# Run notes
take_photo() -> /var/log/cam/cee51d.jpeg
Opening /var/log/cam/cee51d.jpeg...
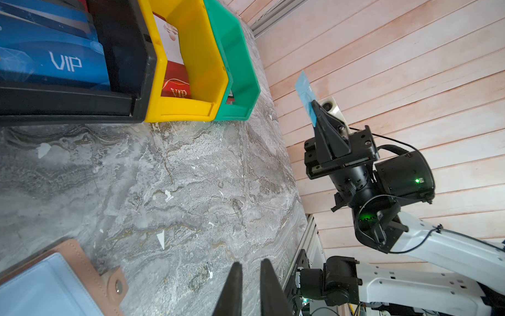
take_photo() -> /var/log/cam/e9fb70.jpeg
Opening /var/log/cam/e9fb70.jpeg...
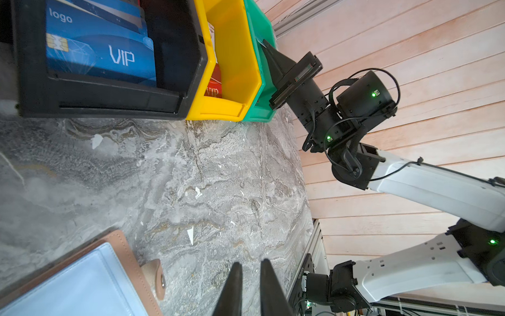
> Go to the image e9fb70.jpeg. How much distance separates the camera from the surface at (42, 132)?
5.2 inches or so.
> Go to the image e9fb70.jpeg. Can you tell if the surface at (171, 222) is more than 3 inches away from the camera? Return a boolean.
true
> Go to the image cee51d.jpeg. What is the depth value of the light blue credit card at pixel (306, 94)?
Estimated at 9.9 inches.
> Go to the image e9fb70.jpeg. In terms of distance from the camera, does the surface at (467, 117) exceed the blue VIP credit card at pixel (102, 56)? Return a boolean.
true
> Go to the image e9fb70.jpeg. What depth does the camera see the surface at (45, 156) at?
Its depth is about 5.1 inches.
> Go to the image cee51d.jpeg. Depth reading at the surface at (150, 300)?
It's roughly 7.4 inches from the lens.
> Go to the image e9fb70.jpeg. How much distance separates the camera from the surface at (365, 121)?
It's 11.4 inches away.
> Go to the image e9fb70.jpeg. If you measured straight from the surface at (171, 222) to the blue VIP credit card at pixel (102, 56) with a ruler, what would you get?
6.2 inches
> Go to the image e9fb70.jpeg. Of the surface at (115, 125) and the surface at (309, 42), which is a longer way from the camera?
It would be the surface at (309, 42).
